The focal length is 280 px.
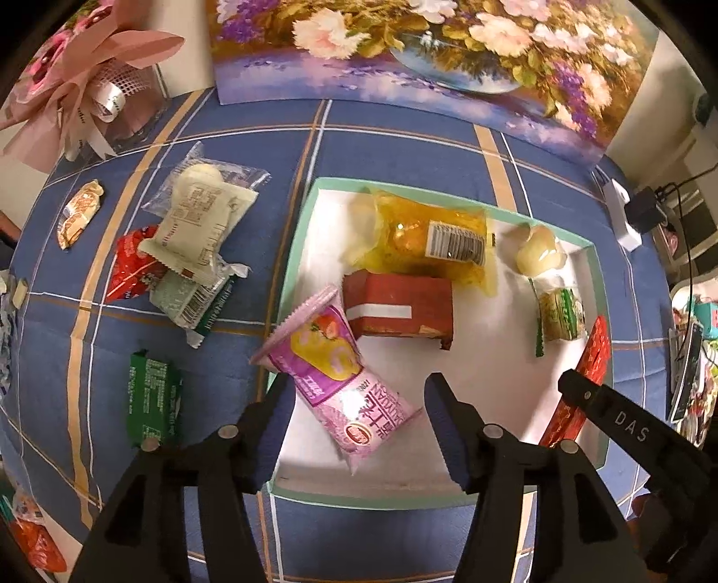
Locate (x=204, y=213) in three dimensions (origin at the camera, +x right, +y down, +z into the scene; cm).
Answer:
(-11.2, -6.8, 17.0)

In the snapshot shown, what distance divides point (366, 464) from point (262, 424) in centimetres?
12.4

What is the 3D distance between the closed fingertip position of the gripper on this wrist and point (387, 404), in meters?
0.04

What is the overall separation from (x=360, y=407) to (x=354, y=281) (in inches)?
3.42

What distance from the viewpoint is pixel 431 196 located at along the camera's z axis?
0.677 feet

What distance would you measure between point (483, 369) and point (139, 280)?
283mm

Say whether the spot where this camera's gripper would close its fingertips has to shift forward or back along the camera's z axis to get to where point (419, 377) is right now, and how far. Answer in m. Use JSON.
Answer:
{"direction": "forward", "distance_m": 0.060}

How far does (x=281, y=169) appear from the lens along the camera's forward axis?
0.24 meters

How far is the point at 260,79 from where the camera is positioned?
0.812 feet

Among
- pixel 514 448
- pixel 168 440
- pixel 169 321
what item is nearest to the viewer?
pixel 514 448

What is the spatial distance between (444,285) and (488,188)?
155 millimetres

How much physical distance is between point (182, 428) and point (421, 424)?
0.597 feet

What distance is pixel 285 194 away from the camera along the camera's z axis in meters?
0.23

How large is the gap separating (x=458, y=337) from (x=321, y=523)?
176 millimetres

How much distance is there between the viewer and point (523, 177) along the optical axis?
26.6 cm

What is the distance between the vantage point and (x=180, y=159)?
0.24 m

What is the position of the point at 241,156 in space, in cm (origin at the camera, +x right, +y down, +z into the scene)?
(-12.4, -16.1, 24.4)

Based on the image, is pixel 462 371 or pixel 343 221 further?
pixel 343 221

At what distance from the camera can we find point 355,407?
0.15 metres

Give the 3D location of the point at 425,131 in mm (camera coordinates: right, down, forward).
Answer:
(80, -209, 272)

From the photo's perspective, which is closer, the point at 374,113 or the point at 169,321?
the point at 169,321

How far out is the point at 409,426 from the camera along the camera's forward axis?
0.18 metres

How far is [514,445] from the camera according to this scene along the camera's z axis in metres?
0.07

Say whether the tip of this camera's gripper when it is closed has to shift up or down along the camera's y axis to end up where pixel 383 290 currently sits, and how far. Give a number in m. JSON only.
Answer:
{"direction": "up", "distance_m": 0.046}

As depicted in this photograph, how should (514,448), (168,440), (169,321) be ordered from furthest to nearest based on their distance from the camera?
(169,321) > (168,440) > (514,448)

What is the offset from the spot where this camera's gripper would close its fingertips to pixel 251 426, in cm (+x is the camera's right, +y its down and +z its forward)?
(-3.3, 0.2, -5.5)

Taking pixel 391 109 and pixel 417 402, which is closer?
pixel 417 402
